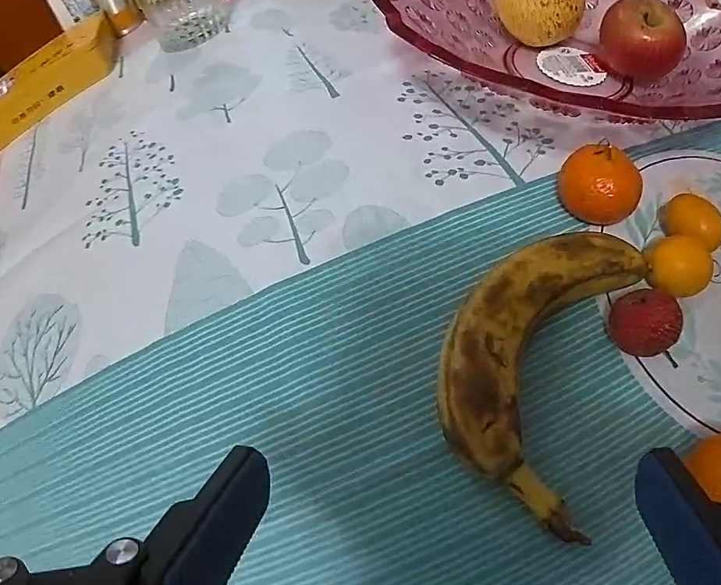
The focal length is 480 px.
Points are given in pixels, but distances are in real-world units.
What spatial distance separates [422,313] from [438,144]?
11.7cm

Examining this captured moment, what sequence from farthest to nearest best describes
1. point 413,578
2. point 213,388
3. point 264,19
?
point 264,19 > point 213,388 > point 413,578

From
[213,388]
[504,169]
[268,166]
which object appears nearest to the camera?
[213,388]

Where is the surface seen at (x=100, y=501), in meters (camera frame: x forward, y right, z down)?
(0.211, -0.144, 0.106)

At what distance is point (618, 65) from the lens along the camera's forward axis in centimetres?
27.8

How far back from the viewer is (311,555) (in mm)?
184

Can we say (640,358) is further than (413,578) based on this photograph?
Yes

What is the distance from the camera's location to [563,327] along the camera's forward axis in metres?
0.214

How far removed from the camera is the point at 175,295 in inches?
10.37

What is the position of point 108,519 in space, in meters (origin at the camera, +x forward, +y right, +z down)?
(0.206, -0.137, 0.113)

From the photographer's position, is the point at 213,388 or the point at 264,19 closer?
the point at 213,388

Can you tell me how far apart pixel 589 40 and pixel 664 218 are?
196 millimetres

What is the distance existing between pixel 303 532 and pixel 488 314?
0.123m

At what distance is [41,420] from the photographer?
241 millimetres

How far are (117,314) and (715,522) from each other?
11.63 inches

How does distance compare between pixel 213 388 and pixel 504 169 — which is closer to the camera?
pixel 213 388

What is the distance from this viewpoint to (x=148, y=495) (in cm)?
20.9

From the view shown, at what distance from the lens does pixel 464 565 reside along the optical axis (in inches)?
6.75

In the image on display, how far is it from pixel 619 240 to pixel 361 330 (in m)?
0.133

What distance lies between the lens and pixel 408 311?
233 mm

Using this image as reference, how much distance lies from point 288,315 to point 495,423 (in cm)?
11.8

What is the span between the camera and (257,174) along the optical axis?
0.298 metres

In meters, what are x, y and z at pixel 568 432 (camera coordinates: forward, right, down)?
(0.190, 0.090, 0.062)
